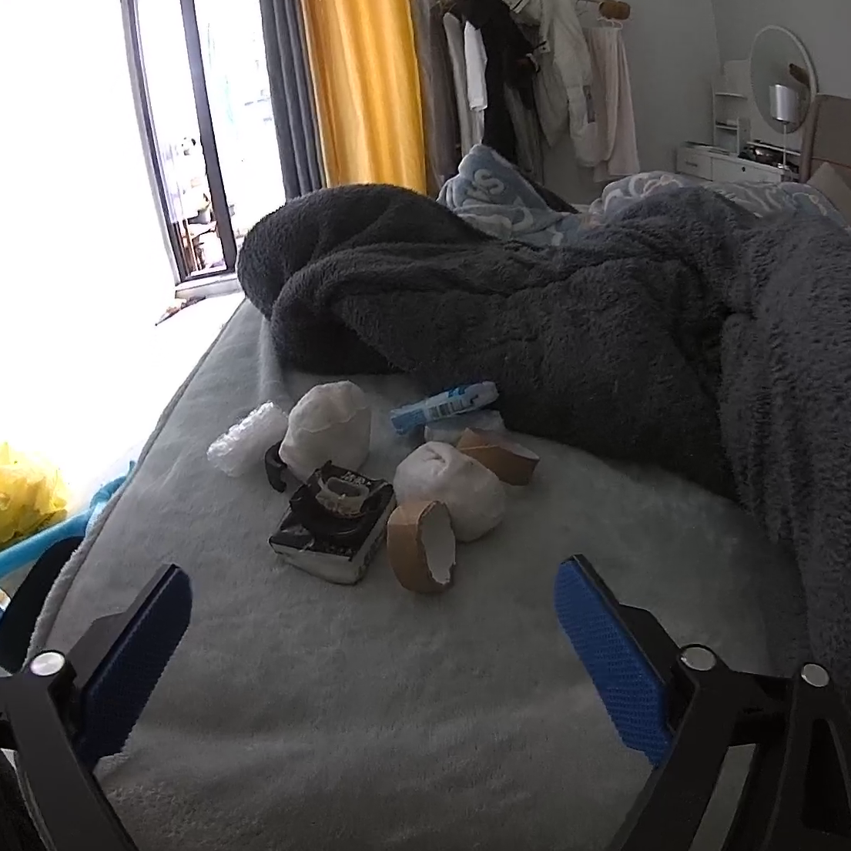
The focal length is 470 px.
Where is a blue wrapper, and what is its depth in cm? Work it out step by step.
Position in the image: (443, 399)
Endpoints: (392, 425), (497, 389)
Size in the image = sqrt((497 - 392)^2 + (425 - 389)^2) = 111 px
Physical size ≈ 8.3 cm
Distance = focal length * physical size / size in the image = 470 * 8.3 / 111 = 35.1 cm
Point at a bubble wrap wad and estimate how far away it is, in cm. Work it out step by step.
Position in the image: (246, 440)
Endpoints: (217, 469), (285, 411)
Size in the image = sqrt((285 - 217)^2 + (469 - 411)^2) = 89 px
Physical size ≈ 6.7 cm
Distance = focal length * physical size / size in the image = 470 * 6.7 / 89 = 35.4 cm
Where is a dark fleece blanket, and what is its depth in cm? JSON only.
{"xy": [604, 341], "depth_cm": 32.4}
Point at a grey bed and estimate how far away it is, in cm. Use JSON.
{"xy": [373, 680], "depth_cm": 20.0}
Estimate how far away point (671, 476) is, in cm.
29.9
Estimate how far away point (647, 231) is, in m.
0.37
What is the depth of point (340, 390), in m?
0.32
